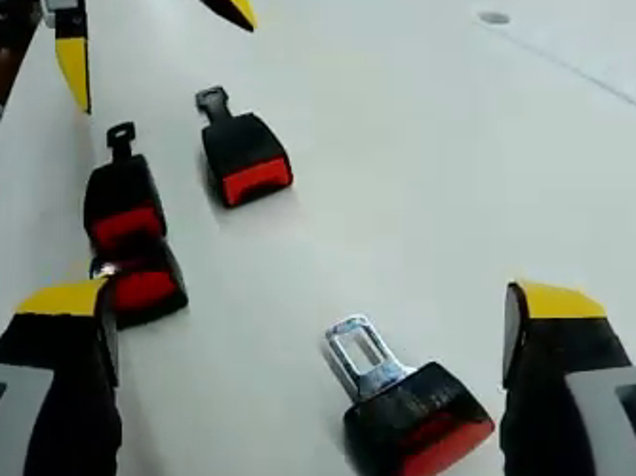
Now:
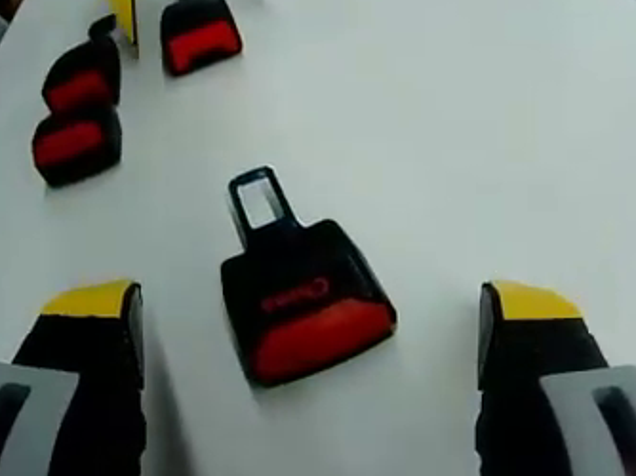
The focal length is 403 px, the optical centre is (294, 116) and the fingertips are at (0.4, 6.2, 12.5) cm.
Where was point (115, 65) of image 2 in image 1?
[147, 186]
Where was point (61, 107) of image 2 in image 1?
[107, 243]
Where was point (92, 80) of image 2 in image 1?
[142, 215]
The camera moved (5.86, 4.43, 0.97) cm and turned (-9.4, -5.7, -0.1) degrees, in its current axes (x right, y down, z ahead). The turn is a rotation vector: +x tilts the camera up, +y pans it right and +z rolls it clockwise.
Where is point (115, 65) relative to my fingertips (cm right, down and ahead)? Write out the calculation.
In image 1: (147, 186)
Lens distortion: too large to triangulate
Depth ≈ 26.7 cm
Right of the camera ≈ -12.9 cm
Down from the camera ≈ -3.6 cm
Offset = (right, down, depth) − fingertips = (-12.9, -3.6, 26.7) − (0.4, 6.2, 12.5) = (-13.3, -9.8, 14.2) cm
Would the fingertips close on that exact spot? no
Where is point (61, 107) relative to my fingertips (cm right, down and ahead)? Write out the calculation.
In image 1: (107, 243)
Lens distortion: too large to triangulate
Depth ≈ 23.0 cm
Right of the camera ≈ -15.1 cm
Down from the camera ≈ -0.5 cm
Offset = (right, down, depth) − fingertips = (-15.1, -0.5, 23.0) − (0.4, 6.2, 12.5) = (-15.5, -6.7, 10.5) cm
Would the fingertips close on that exact spot? no
